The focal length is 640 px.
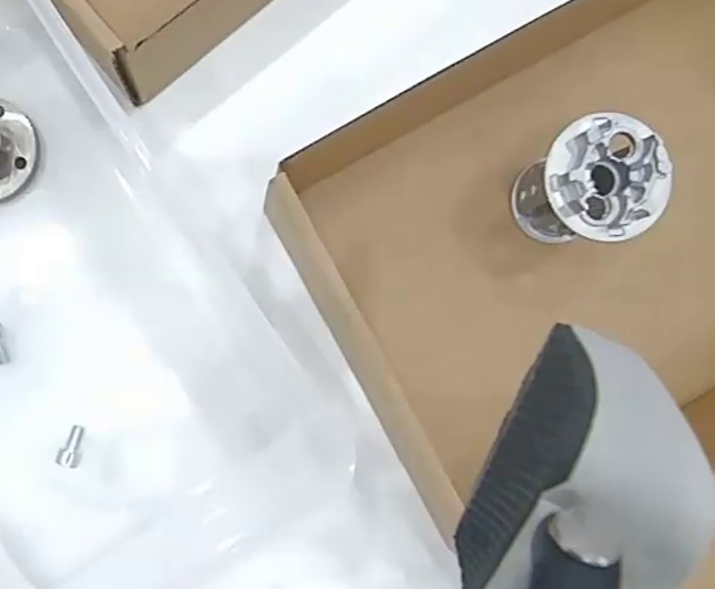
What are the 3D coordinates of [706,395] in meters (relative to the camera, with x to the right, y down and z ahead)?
(0.183, 0.056, 0.373)

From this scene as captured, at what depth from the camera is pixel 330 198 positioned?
34.2 cm

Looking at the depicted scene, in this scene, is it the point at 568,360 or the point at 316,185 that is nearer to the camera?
the point at 568,360

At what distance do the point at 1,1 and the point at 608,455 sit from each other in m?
0.342

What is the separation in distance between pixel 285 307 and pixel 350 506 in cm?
11.2

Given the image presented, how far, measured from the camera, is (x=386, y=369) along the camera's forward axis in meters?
0.285

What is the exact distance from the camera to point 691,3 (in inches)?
14.92

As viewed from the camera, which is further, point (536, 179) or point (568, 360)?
point (536, 179)

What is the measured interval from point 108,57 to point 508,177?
0.215 m

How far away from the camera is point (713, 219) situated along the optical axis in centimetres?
37.9

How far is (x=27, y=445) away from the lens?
316mm

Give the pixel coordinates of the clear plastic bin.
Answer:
(163,267)

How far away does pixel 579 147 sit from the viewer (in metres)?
0.304

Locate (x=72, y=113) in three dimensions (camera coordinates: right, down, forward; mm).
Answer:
(-154, -95, 323)

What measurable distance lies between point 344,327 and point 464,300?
0.277 ft

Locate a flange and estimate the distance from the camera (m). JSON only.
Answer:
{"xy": [592, 177], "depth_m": 0.312}

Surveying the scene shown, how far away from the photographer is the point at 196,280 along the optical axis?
0.334 meters

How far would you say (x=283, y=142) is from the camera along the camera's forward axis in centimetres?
34.4

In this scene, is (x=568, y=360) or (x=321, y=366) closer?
(x=568, y=360)
